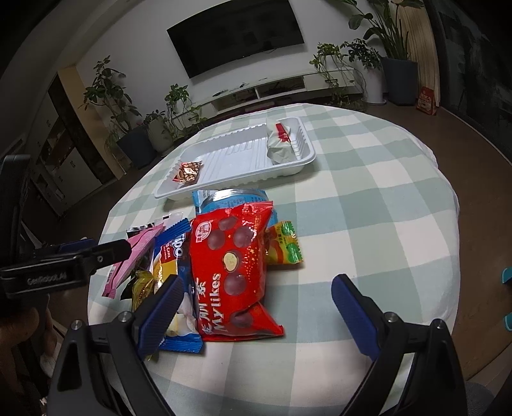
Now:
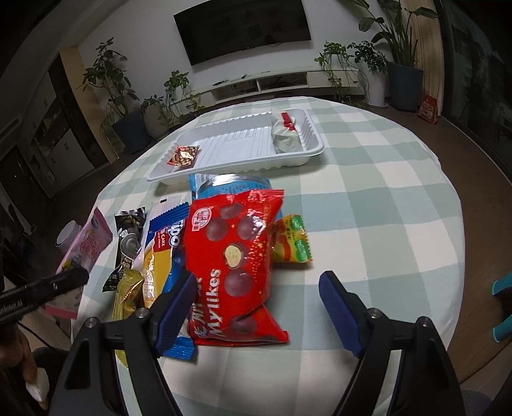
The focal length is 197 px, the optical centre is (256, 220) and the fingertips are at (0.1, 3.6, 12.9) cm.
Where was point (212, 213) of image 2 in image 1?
[212, 226]
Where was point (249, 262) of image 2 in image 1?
[244, 266]
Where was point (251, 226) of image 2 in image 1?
[244, 235]
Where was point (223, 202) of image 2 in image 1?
[221, 216]
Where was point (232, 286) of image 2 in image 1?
[230, 287]
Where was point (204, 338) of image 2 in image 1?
[210, 334]
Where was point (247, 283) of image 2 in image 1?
[243, 283]
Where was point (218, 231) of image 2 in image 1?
[217, 241]
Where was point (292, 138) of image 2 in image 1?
[285, 149]
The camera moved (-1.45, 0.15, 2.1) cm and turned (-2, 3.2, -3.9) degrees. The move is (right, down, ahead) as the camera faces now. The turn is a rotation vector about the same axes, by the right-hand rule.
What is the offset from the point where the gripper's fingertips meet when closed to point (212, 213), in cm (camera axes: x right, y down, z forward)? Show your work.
In image 1: (212, 226)
Lens distortion: small
Corrected for the turn = (212, 226) rotated by (2, -3.2, 3.9) degrees = (200, 216)
Disparity in x = 200 − 212 = -12 px
Pixels from centre = 200 − 256 = -56 px
Depth = (focal length × move right − pixels from centre × move ahead) ÷ disparity = (197 × (-1.45) − (-56) × 2.1) ÷ (-12) = (-285.65 − (-117.6)) ÷ (-12) = -168.05 ÷ (-12) = 14.0 cm
Right of the camera = (x − centre x) × depth ÷ focal length = (212 − 256) × 14.0 ÷ 197 = -3.1 cm
Down from the camera = (y − centre y) × depth ÷ focal length = (213 − 220) × 14.0 ÷ 197 = -0.5 cm
From the fingertips = (right, down, depth) − fingertips = (-3.1, -0.5, 14.0) − (0.1, 3.6, 12.9) = (-3.2, -4.1, 1.1) cm
If I closed now, would that point be between the fingertips? no
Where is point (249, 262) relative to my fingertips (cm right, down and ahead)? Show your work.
In image 1: (244, 266)
Lens distortion: small
Corrected for the turn = (244, 266) rotated by (2, -3.2, 3.9) degrees = (230, 258)
Disparity in x = 230 − 249 = -19 px
Pixels from centre = 230 − 256 = -26 px
Depth = (focal length × move right − pixels from centre × move ahead) ÷ disparity = (197 × (-1.45) − (-26) × 2.1) ÷ (-19) = (-285.65 − (-54.6)) ÷ (-19) = -231.05 ÷ (-19) = 12.2 cm
Right of the camera = (x − centre x) × depth ÷ focal length = (249 − 256) × 12.2 ÷ 197 = -0.4 cm
Down from the camera = (y − centre y) × depth ÷ focal length = (262 − 220) × 12.2 ÷ 197 = 2.6 cm
From the fingertips = (right, down, depth) − fingertips = (-0.4, 2.6, 12.2) − (0.1, 3.6, 12.9) = (-0.5, -1.0, -0.7) cm
If I closed now, would that point be between the fingertips? maybe
